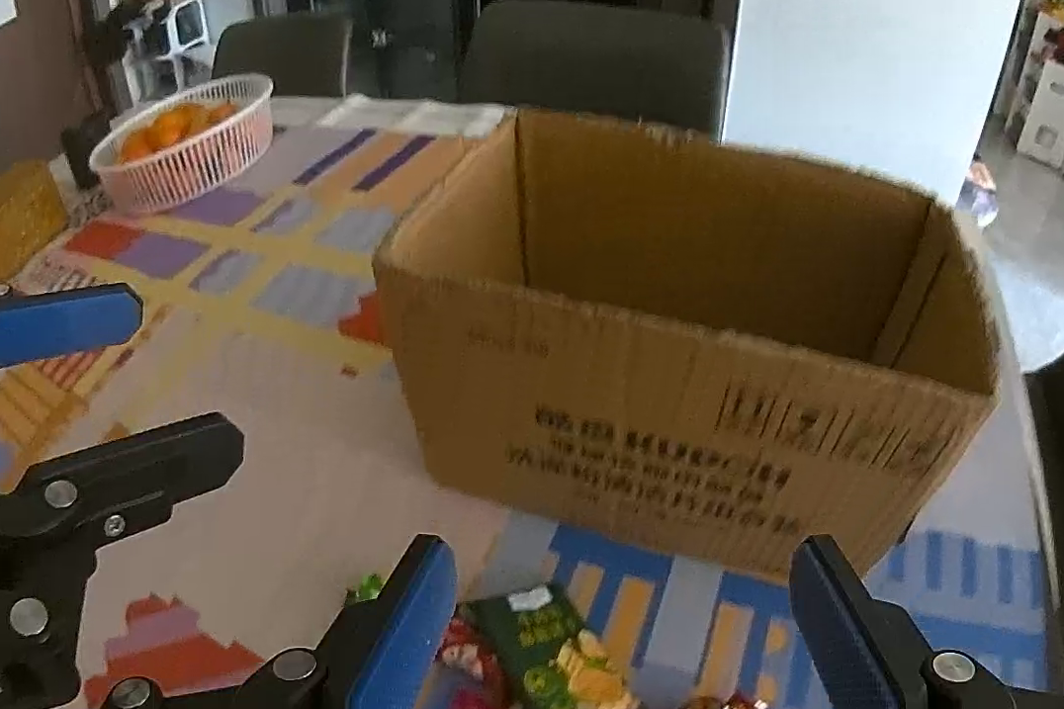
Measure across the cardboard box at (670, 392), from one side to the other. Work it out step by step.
True size ≈ 20.3 cm
Edges: (635, 543), (727, 147)
Size in pixels = √((727 − 635)² + (543 − 147)²) = 407 px
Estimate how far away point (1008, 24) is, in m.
0.942
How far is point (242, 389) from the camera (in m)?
0.358
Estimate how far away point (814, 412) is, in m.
0.196
